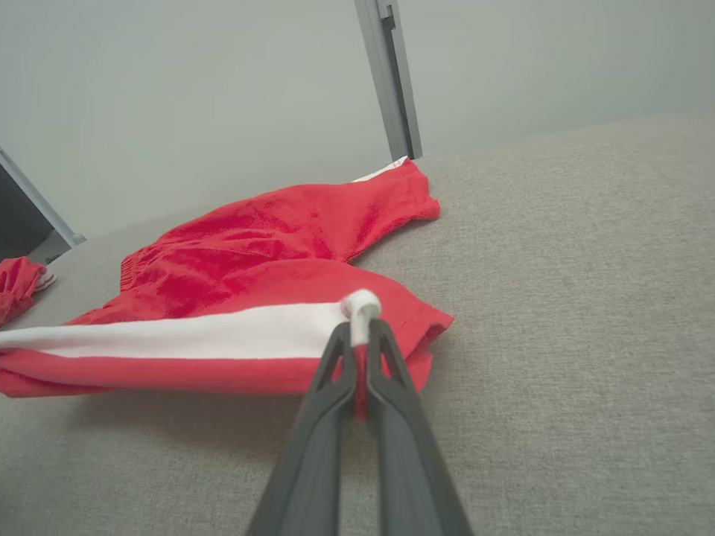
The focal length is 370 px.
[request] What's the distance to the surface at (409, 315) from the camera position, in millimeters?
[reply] 190
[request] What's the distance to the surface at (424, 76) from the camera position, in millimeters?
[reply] 696
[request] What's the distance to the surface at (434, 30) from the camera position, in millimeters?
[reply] 650
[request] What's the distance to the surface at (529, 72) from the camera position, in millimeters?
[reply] 660
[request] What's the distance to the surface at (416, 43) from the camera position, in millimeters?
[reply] 667
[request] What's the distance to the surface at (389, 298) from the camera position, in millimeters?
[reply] 205
